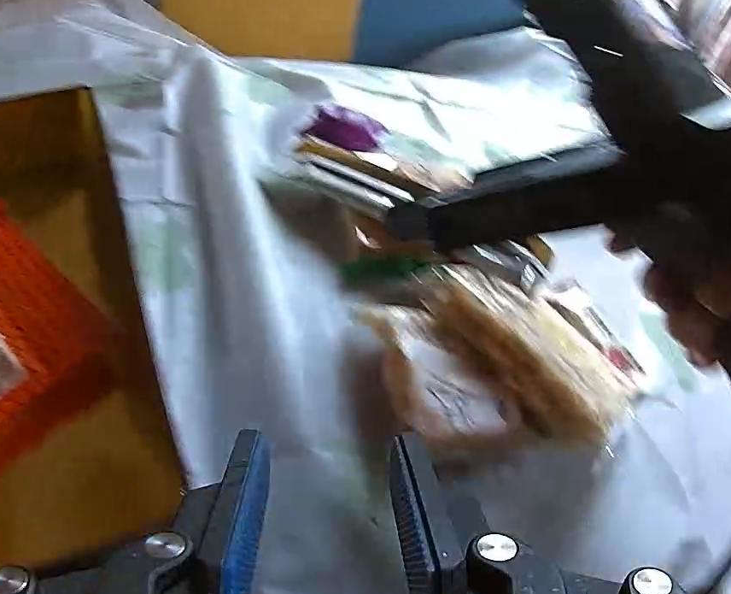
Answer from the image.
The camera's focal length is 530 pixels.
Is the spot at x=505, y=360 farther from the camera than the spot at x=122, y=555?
Yes.
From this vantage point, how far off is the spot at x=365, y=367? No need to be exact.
Around 24 cm.
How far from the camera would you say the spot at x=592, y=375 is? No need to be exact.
Around 22 cm.
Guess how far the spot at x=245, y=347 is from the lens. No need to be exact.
Around 23 cm.
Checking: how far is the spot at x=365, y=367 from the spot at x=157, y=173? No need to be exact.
Around 18 cm.
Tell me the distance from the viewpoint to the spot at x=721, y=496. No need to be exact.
Around 23 cm.
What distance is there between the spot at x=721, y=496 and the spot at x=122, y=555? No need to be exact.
Around 29 cm.
